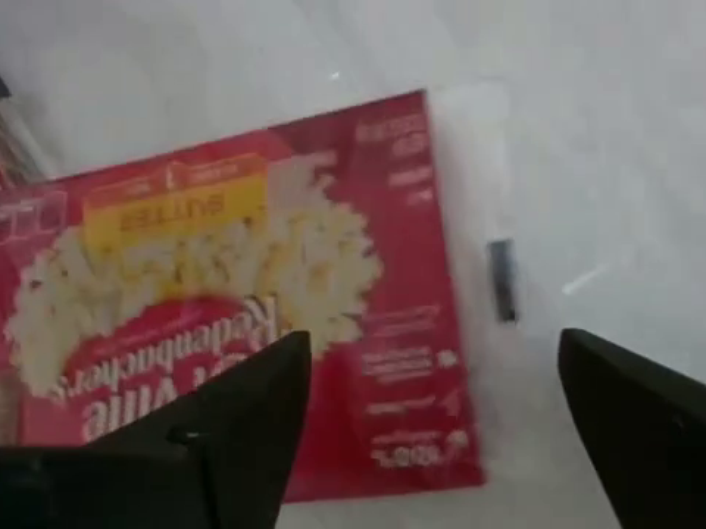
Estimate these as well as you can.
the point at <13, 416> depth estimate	141 millimeters
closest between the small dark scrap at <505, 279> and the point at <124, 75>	the small dark scrap at <505, 279>
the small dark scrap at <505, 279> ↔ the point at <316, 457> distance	67 millimeters
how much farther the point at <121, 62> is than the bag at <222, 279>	62 millimeters
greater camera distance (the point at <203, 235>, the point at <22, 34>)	the point at <22, 34>
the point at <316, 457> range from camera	115 millimeters
